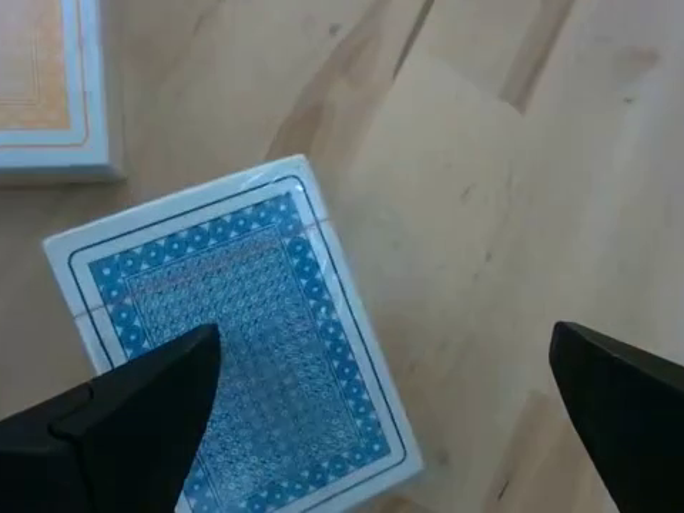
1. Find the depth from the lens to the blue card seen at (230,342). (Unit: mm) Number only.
112
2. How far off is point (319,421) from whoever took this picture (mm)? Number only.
116
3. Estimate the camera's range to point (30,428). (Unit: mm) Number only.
60
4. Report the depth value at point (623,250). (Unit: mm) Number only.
159
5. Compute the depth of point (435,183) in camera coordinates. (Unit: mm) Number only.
145
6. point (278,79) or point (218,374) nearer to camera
point (218,374)
